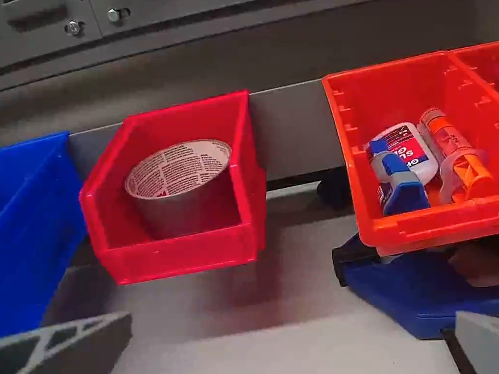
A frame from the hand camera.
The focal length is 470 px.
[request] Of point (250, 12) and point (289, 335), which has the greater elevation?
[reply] point (250, 12)
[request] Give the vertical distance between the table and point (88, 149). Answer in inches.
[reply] about 5.6 in
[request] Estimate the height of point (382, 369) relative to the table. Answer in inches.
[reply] about 0.0 in
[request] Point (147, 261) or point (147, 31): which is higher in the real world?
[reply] point (147, 31)
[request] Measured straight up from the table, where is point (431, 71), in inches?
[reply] about 5.9 in
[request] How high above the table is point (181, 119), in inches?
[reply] about 6.0 in
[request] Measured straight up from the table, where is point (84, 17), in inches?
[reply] about 9.6 in
